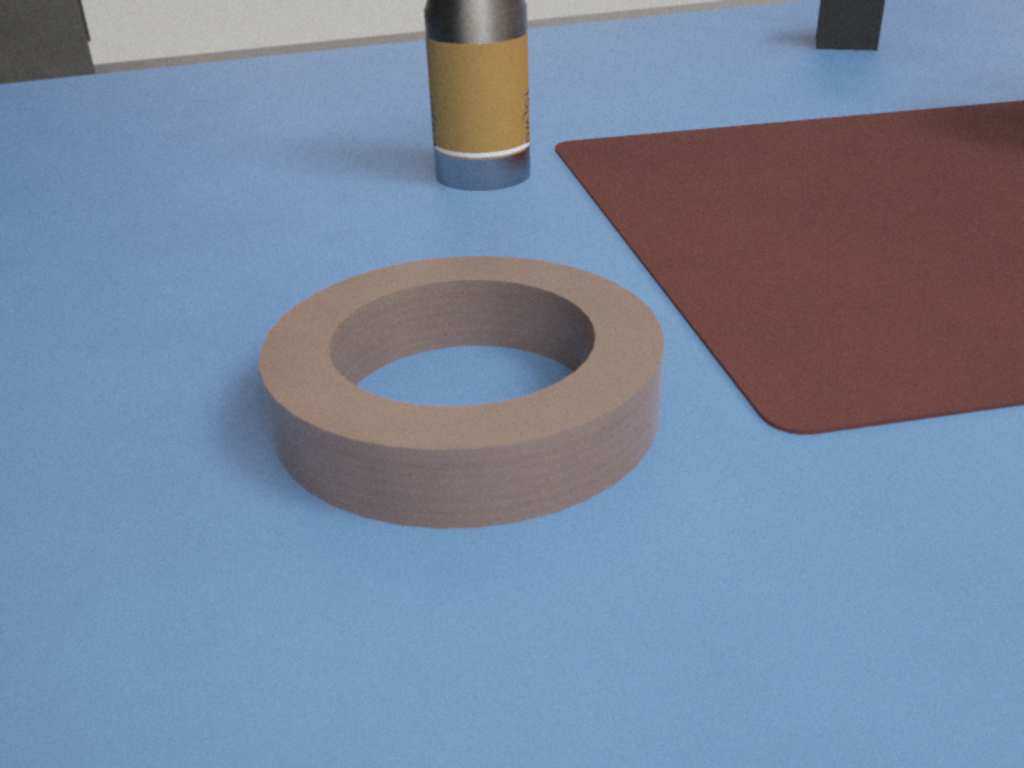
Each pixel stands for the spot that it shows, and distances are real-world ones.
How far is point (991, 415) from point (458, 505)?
0.157 meters

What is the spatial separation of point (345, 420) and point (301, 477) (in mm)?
26

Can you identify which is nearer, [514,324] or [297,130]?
[514,324]

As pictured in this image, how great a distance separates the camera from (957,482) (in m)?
0.255

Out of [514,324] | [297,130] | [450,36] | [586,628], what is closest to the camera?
[586,628]

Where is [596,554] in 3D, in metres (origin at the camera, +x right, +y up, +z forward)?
(0.020, -0.041, 0.235)

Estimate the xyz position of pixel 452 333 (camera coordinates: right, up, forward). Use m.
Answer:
(-0.020, 0.017, 0.323)

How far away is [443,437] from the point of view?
23.7 cm

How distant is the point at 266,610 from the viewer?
0.222 metres

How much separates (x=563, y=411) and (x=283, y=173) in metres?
0.293

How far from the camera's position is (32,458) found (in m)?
0.277

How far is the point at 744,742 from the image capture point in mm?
187

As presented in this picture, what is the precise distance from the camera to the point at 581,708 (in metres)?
0.195

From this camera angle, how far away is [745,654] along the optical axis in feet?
0.676

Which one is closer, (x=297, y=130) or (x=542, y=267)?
(x=542, y=267)

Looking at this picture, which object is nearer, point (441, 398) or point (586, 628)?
point (586, 628)

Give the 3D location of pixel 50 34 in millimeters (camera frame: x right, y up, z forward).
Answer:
(-1206, 914, 2566)

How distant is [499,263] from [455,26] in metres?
0.149

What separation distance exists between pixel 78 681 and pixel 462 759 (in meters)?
0.084

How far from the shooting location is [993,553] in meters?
0.231

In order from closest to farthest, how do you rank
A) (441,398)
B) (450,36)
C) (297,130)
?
(441,398)
(450,36)
(297,130)

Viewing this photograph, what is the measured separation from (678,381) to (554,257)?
0.103 meters

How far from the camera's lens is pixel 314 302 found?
0.994 ft
